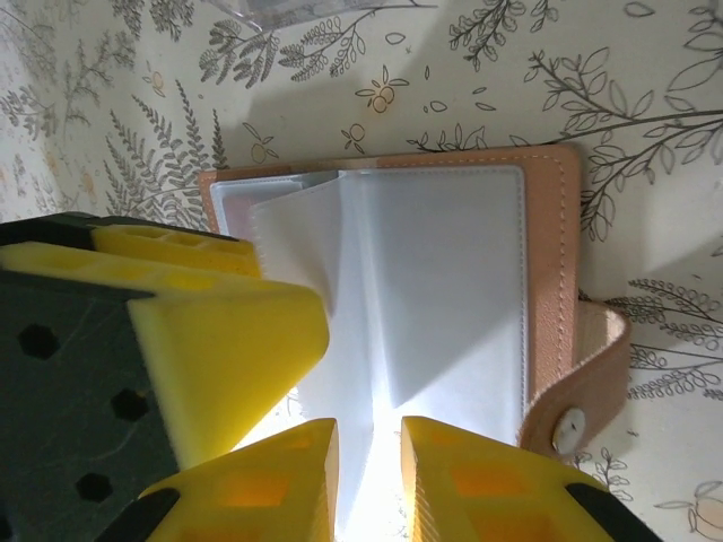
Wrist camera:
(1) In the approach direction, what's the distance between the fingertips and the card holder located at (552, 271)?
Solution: Approx. 0.031m.
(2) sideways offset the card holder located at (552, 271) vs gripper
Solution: Right: 0.047m.
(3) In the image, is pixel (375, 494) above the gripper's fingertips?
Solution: No.
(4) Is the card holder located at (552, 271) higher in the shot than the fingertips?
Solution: Yes.
